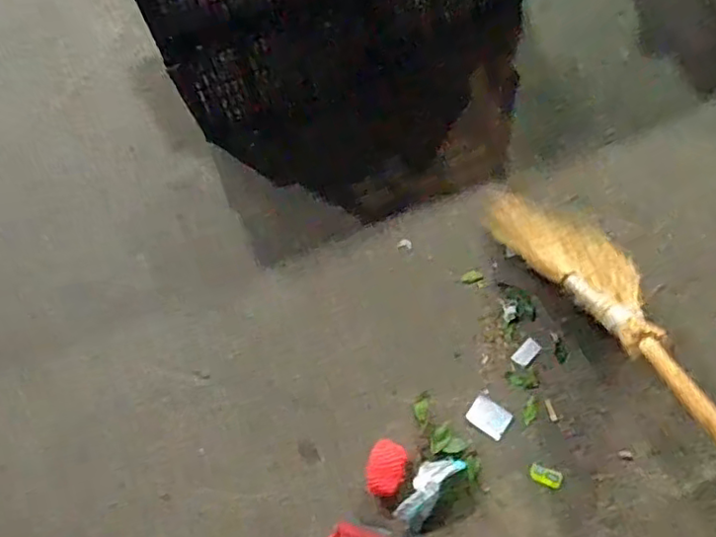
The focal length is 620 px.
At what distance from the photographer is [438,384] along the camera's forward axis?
4.391 feet

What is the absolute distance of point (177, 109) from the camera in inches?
62.91

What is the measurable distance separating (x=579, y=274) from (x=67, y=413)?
1.139 metres

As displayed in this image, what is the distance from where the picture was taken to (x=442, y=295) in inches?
55.49

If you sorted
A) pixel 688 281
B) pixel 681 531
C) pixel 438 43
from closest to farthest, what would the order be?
pixel 681 531 → pixel 688 281 → pixel 438 43

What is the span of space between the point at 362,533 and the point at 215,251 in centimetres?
69.7

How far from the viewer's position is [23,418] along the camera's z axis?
4.592 feet

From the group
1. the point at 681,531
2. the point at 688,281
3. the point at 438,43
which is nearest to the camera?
the point at 681,531

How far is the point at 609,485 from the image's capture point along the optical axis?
125.7cm

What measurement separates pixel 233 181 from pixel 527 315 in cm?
79.1

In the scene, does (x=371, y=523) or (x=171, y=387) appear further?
(x=171, y=387)

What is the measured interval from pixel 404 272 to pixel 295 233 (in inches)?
10.70

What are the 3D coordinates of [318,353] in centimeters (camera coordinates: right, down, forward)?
(-8.8, 19.2, 139.2)

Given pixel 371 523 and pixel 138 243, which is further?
pixel 138 243

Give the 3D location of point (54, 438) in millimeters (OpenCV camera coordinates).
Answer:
(-663, 373, 1382)

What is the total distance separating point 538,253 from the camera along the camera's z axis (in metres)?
1.271

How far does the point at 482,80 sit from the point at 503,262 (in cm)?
50.7

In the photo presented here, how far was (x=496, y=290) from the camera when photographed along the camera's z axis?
1.414 m

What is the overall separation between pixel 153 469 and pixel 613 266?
1068 mm

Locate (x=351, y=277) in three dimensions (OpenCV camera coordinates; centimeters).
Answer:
(-1.5, 2.1, 142.0)

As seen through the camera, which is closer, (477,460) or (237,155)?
(477,460)

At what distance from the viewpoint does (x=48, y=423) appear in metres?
1.394

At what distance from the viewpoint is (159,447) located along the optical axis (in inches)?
53.75
